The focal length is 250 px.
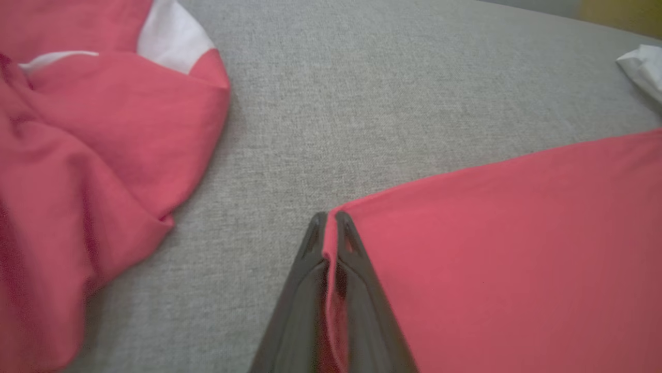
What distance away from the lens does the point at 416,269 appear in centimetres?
9.7

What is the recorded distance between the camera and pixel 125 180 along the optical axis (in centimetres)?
8.6

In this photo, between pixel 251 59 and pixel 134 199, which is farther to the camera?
pixel 251 59

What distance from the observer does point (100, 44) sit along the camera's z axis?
10.5 centimetres

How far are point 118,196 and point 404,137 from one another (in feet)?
0.38

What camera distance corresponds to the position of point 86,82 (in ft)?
0.31

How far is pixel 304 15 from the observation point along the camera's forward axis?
6.22 inches

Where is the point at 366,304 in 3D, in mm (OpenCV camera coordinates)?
(9, 28, 65)

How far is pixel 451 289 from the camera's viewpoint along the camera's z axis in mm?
95

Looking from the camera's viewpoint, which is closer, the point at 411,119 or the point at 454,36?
the point at 411,119

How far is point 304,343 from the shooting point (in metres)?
0.06

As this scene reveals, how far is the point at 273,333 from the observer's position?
5.8 centimetres

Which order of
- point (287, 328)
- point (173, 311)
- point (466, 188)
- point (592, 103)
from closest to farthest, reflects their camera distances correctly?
point (287, 328)
point (173, 311)
point (466, 188)
point (592, 103)

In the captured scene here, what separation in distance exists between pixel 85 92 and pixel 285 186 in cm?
8.3

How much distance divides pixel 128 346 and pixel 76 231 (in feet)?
0.13

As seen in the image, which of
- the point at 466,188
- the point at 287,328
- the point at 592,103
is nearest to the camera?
the point at 287,328

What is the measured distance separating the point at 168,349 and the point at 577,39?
0.34 metres

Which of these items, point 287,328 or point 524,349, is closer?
point 287,328

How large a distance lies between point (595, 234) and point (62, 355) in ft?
0.67

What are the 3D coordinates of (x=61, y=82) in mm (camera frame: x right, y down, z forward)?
(-108, -46, 95)

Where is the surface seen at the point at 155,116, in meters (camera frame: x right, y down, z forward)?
(-0.065, -0.030, 0.092)

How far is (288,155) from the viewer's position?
110mm

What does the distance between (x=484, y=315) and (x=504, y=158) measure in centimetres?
7.7
